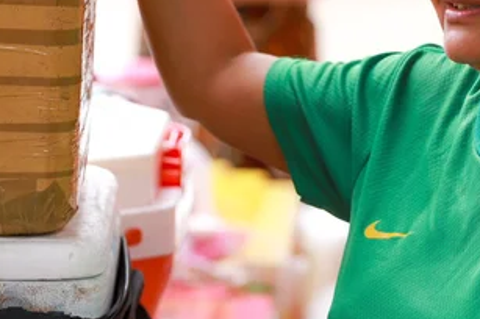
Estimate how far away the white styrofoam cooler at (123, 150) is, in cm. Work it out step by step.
Endpoints: (120, 96), (120, 210)
Physical span: about 11.9 cm
Apparent span = 210 - 96 = 114 px
Focal length: about 2630 px
Depth = focal length * physical span / apparent span = 2630 * 11.9 / 114 = 274.5 cm
